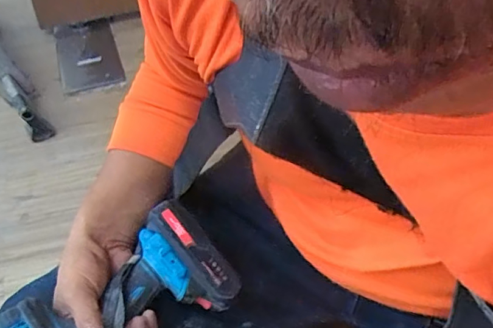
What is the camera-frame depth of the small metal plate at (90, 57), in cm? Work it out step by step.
Edges: (81, 24), (95, 89)
Real size across the line of sight ≈ 14.6 cm
Size in pixels = sqrt((95 - 81)^2 + (89 - 24)^2) = 66 px
Focal length ≈ 480 px
Depth = focal length * real size / size in pixels = 480 * 14.6 / 66 = 106.2 cm
